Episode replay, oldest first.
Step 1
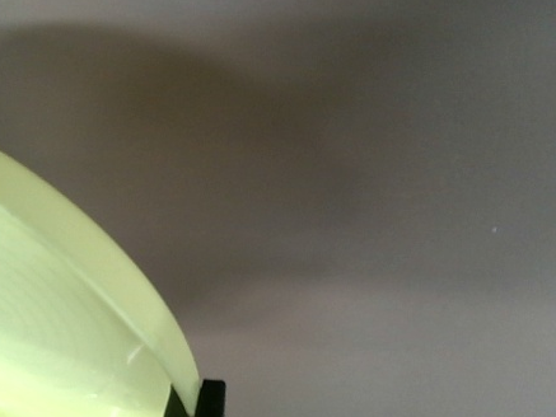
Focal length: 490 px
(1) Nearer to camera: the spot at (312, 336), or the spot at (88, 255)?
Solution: spot at (88, 255)
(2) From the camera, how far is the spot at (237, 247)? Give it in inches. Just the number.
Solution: 9.8
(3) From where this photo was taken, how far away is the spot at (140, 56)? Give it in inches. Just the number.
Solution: 7.7
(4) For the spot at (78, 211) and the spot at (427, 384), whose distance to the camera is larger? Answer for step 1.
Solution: spot at (427, 384)
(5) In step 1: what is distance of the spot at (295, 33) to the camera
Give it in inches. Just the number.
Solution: 7.4
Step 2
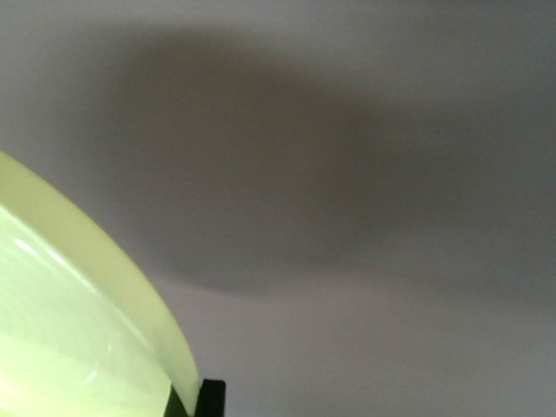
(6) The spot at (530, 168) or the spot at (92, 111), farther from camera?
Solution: spot at (92, 111)
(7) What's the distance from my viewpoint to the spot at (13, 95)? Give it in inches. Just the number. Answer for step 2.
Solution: 12.5
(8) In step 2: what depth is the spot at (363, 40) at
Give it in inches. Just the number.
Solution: 9.9
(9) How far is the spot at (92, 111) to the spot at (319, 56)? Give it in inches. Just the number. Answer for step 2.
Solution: 5.9
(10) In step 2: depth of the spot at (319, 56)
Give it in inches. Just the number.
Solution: 10.3
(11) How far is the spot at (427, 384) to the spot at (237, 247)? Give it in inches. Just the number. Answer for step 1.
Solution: 5.8
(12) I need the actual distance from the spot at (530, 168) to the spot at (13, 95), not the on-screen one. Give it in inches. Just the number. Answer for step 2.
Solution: 12.4
